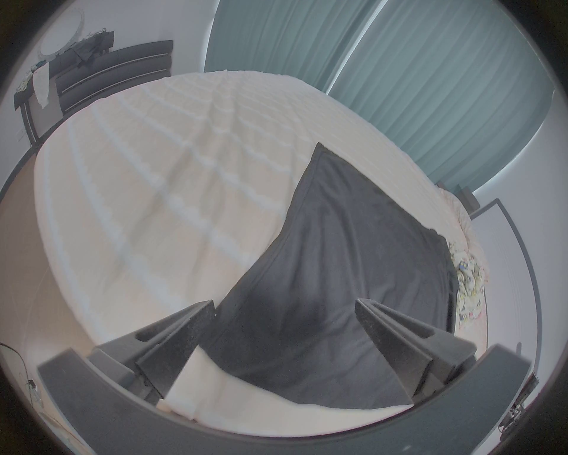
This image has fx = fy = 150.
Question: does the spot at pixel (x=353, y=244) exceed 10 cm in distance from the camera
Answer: Yes.

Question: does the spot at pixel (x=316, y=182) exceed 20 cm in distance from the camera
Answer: Yes.

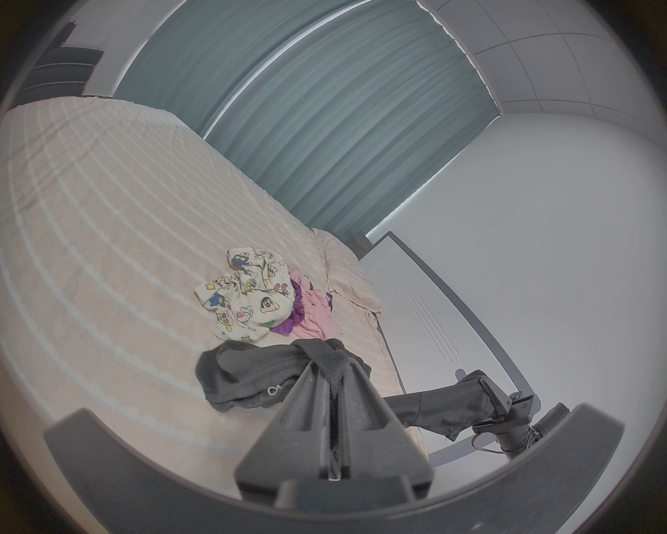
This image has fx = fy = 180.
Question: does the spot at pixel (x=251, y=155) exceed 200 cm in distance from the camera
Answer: No.

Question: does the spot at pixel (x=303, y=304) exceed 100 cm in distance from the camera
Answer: No.

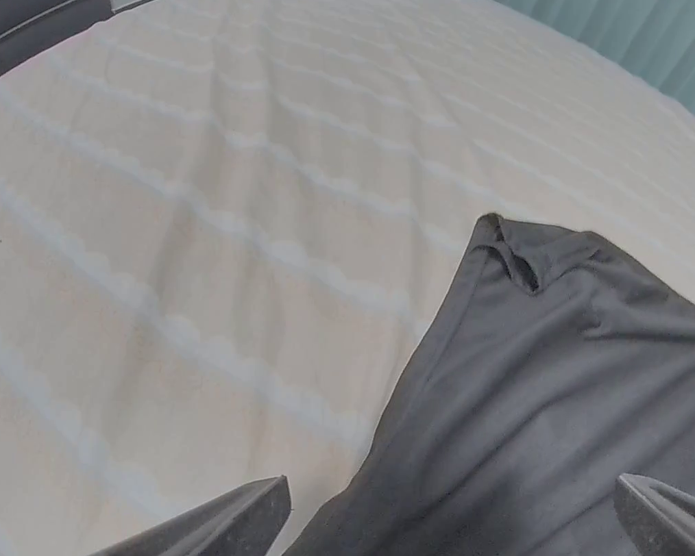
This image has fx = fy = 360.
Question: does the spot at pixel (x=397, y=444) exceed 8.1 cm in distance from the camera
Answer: Yes.

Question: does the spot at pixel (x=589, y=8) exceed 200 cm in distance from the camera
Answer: No.

